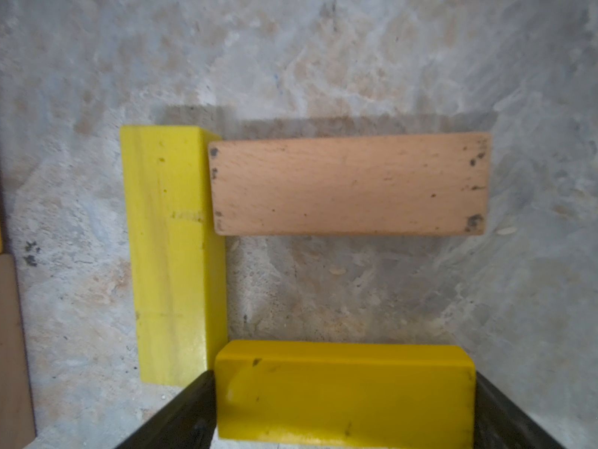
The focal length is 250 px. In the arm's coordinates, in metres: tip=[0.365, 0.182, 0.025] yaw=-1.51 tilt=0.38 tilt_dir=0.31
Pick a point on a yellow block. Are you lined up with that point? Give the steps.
Yellow block: at (299, 393)
Spot straight below the gripper: (338, 382)
Gap right in the picture ≈ -0.012 m
Gap up in the picture ≈ 0.001 m
Picture right, in the arm's axes = (cos(yaw), sin(yaw)) = (cos(-1.51), sin(-1.51)) = (0.061, -0.998)
Picture up, in the arm's axes = (-sin(yaw), cos(yaw)) = (0.998, 0.061)
Move = gap right × picture right + gap up × picture up = -0.012 × (0.061, -0.998) + 0.001 × (0.998, 0.061) = (0.000, 0.012) m
New position = tip + move = (0.365, 0.182) + (0.000, 0.012) = (0.365, 0.194) m
Length of the move = √(0.000² + 0.012²) = 0.012 m
Lined up (within 0.02 m)? 0.012 < 0.02, so yes
